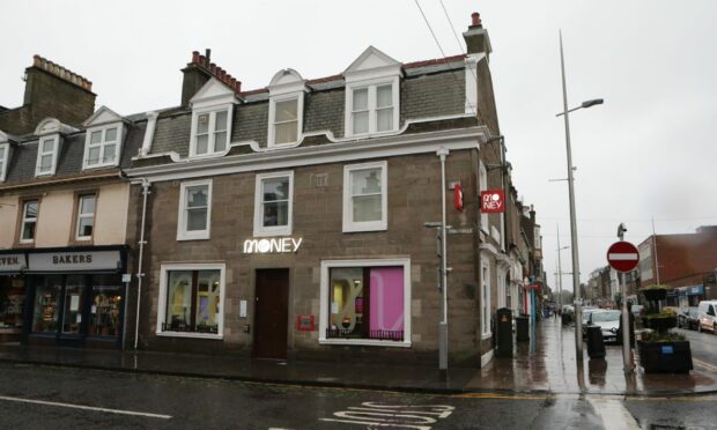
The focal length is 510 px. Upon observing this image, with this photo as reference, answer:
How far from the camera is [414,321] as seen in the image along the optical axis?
47.0 ft

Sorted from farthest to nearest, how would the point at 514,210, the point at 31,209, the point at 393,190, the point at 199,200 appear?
the point at 514,210, the point at 31,209, the point at 199,200, the point at 393,190

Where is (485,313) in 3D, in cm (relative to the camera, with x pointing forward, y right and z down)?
(1571, 390, 305)

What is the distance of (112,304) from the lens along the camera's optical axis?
63.4ft

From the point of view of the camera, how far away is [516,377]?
40.7 ft

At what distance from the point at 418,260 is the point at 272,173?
5847 mm

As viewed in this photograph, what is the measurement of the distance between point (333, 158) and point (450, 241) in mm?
4547

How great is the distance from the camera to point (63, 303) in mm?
20250

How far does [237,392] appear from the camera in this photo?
10.8 meters

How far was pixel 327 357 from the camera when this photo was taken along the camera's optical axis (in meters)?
15.2

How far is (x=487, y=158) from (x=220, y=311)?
10.5m

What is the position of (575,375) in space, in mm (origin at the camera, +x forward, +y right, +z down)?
(12680, 5396, 3986)

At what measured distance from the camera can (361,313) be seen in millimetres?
15211

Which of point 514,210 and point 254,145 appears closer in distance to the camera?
point 254,145

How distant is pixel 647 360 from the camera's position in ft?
40.7

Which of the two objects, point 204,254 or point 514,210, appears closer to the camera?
point 204,254

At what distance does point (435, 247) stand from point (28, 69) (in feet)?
76.8

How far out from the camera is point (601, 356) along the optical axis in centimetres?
1565

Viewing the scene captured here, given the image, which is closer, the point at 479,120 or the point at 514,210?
the point at 479,120

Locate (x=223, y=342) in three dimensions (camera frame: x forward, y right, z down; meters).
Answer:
(16.67, -4.41, 4.18)

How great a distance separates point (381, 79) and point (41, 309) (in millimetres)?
16780

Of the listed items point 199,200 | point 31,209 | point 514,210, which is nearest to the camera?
point 199,200

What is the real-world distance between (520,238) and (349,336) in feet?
98.7
